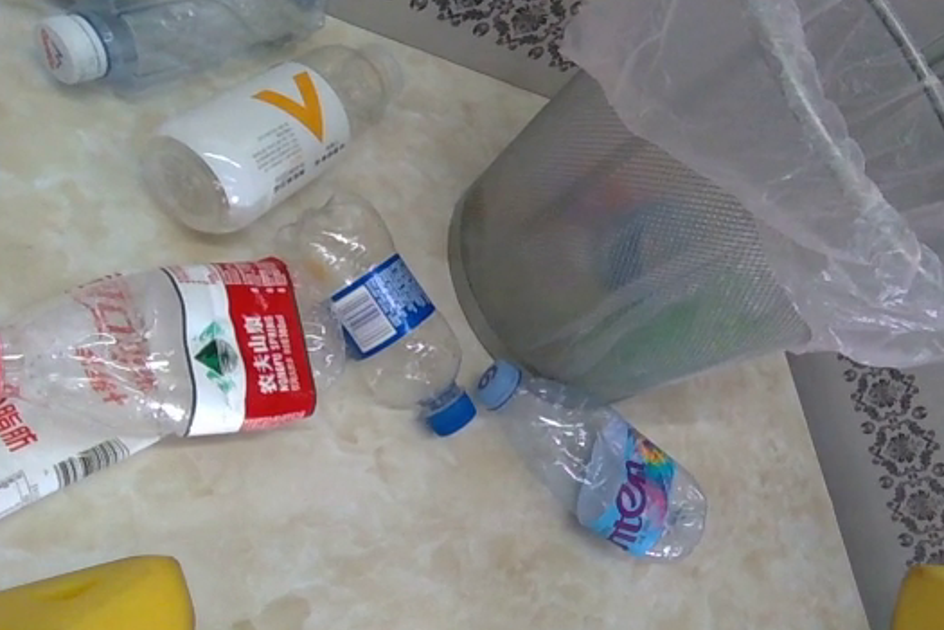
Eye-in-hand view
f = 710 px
> Pushing the blue cap at (498,382) away from the white-labelled bottle at (227,161): right or left, camera view?
right
> To push the white-labelled bottle at (227,161) off the farther of the photo's left and right edges, which side of it do I poke, right or left?
left
